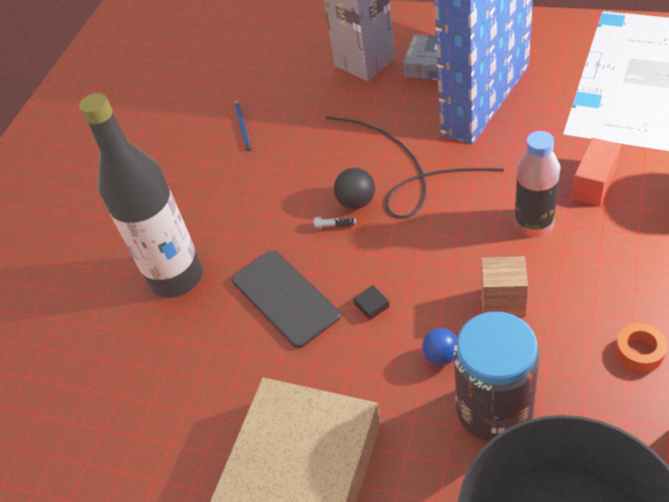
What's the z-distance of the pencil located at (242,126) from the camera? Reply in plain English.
The distance between the lens and the pencil located at (242,126) is 124.8 cm.
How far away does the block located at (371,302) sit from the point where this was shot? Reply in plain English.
The range from the camera to the block located at (371,302) is 99.5 cm.
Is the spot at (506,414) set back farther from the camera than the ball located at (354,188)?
No.
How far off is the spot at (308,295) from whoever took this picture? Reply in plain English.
The spot at (308,295) is at a depth of 102.5 cm.
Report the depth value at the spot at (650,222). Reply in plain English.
The spot at (650,222) appears at a camera distance of 103.3 cm.
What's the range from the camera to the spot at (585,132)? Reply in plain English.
The depth of the spot at (585,132) is 114.9 cm.
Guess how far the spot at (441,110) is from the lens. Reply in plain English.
The range from the camera to the spot at (441,110) is 115.0 cm.
